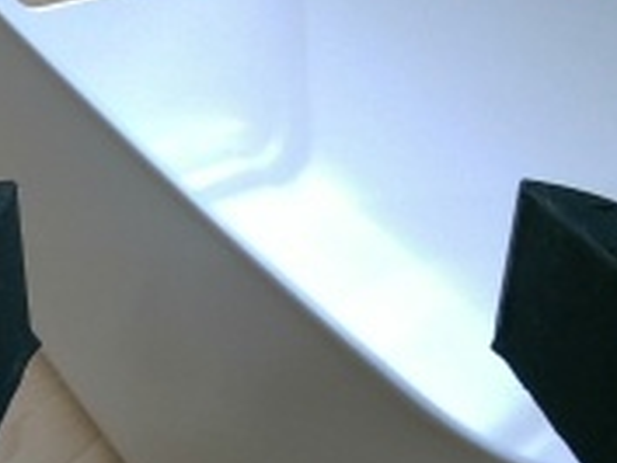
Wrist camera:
What depth does the camera see the spot at (137, 8) at, in centimeters? Just the number.
30.1
What depth does the camera see the spot at (134, 1) at, in centimeters? Just the number.
29.9
What depth does the camera see the spot at (33, 168) at, in centimeters? Just the number.
20.0
What depth does the camera see the spot at (583, 175) at, in centimeters? Just the number.
28.0
What depth does the camera see the spot at (165, 241) at, in centimeters? Just the number.
16.4
What depth does the camera see the spot at (176, 328) at, in centimeters? Just the number.
17.8
camera to the spot at (315, 328) distance pls
[centimeters] Just the number.
13.2
How distant is the spot at (137, 8) from the spot at (583, 175), in centimeters? Just the number.
18.0
